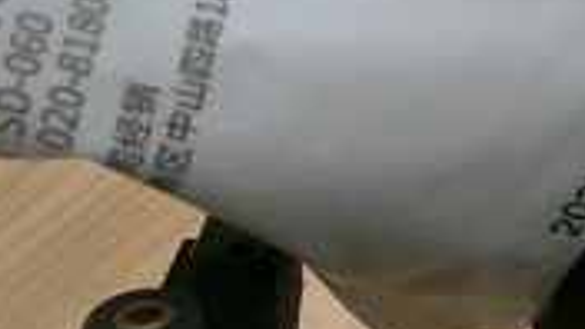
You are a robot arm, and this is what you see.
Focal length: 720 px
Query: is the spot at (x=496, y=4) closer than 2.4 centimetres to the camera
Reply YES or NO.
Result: NO
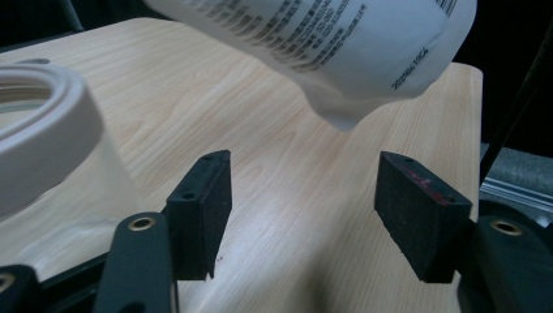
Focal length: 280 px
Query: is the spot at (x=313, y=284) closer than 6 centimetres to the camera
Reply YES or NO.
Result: NO
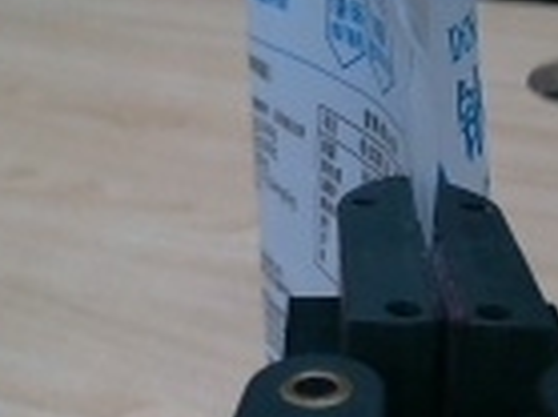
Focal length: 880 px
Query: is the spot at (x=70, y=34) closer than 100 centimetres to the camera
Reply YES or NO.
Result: YES
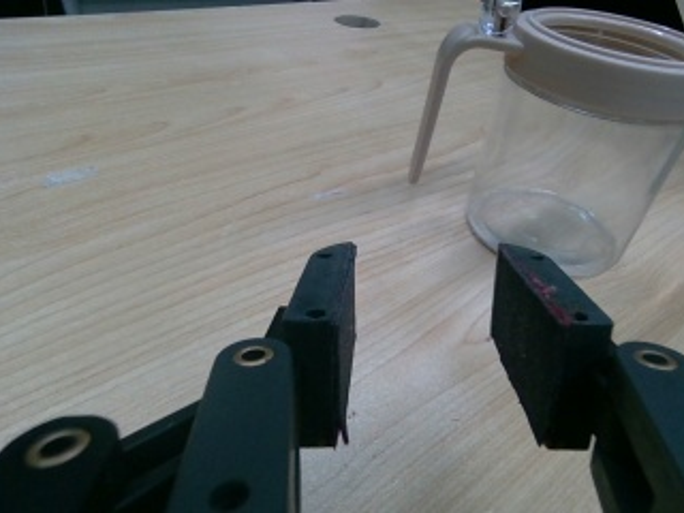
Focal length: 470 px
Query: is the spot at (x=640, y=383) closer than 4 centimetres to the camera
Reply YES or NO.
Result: NO
